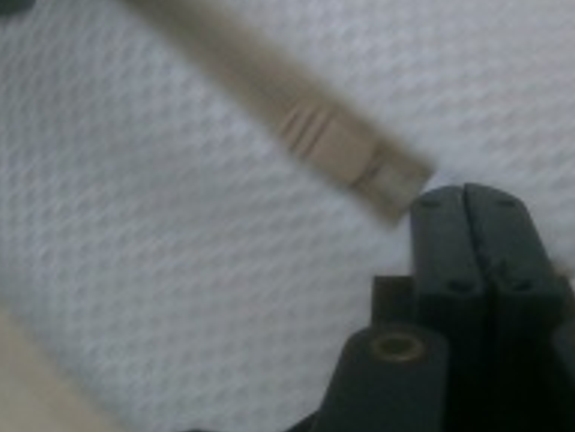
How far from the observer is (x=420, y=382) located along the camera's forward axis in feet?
0.196

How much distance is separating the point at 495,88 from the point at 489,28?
0.49 inches

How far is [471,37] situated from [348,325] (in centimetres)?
6.0

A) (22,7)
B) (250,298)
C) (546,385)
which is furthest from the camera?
(250,298)

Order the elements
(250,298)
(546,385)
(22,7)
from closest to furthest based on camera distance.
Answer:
(546,385)
(22,7)
(250,298)

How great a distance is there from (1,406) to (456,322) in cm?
11.3

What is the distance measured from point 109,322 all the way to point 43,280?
0.018 m

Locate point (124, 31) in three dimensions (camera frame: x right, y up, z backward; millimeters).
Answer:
(-34, 40, -147)

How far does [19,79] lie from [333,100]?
7.2 cm

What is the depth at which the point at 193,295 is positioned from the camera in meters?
0.136

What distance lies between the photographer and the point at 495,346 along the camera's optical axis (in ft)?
0.225

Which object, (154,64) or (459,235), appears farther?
(154,64)

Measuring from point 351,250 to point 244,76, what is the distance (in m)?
0.044

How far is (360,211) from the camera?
0.124 metres

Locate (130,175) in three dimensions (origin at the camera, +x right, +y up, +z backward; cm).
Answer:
(-3.2, 0.9, -14.3)

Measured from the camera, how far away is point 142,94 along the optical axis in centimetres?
14.3

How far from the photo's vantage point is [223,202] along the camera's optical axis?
13.6 centimetres

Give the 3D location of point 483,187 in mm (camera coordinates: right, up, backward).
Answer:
(31, 4, -100)

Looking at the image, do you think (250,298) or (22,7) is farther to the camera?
(250,298)

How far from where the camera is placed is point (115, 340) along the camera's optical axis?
0.461 ft

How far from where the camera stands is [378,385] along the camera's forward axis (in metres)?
0.060

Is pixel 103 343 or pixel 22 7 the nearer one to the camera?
pixel 22 7

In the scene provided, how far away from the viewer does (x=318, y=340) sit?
4.78 inches
